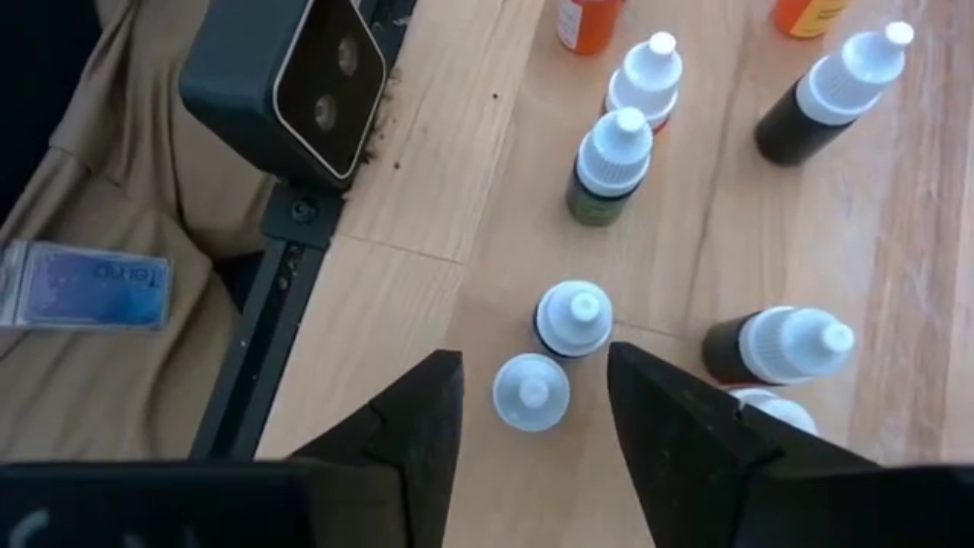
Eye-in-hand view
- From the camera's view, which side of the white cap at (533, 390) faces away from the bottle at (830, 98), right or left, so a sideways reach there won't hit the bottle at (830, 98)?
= left
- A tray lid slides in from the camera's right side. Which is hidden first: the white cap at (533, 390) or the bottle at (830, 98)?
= the bottle
